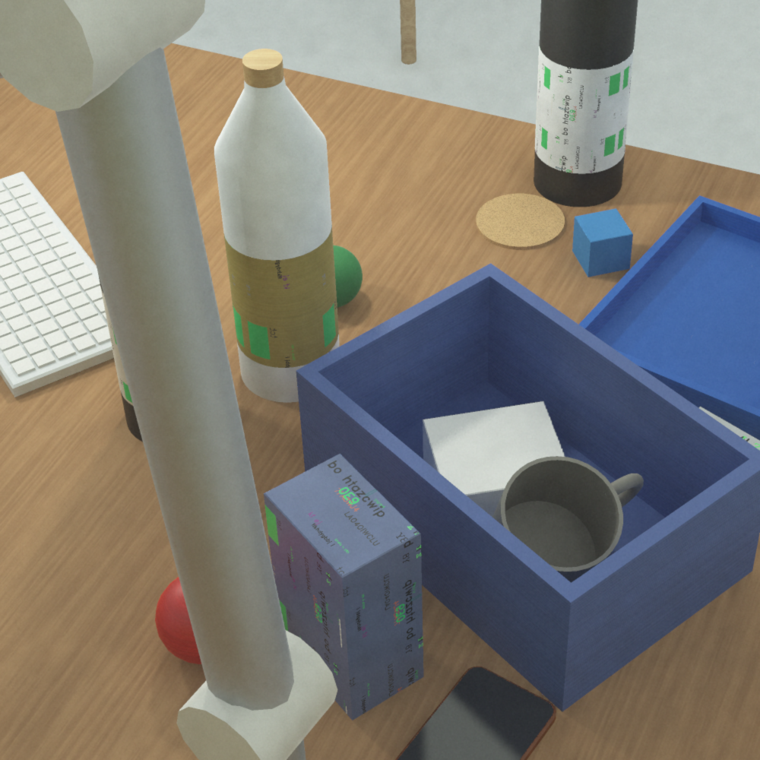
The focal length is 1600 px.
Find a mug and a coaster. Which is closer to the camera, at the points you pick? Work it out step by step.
Mug: at (566, 511), depth ≈ 120.8 cm
Coaster: at (520, 221), depth ≈ 154.4 cm
Comparison: 120.8 < 154.4
Closer: mug
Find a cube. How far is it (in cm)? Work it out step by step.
Position in the image: (602, 242)
Edges: (596, 212), (608, 272)
Span in pixels = √((608 − 596)² + (272 − 212)²) = 61 px
Actual span ≈ 5.7 cm
Depth = focal length × actual span / span in pixels = 1600 × 5.7 / 61 = 149.5 cm
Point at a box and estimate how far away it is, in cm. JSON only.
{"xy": [349, 581], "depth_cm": 102.9}
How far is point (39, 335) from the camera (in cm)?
142.5
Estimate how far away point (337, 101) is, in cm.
171.8
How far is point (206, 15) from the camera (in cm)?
310.4
